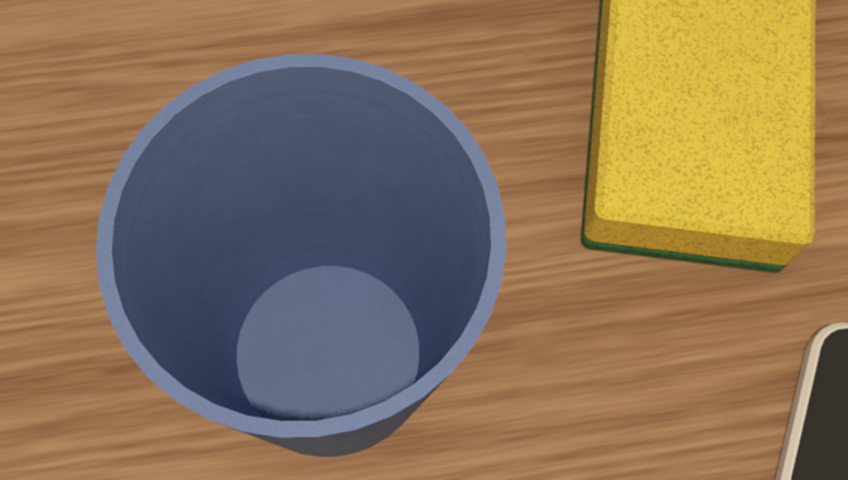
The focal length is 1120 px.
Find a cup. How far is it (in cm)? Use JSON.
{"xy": [302, 250], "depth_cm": 30.5}
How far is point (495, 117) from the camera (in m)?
0.338
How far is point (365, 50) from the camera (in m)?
0.344
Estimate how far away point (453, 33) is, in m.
0.347
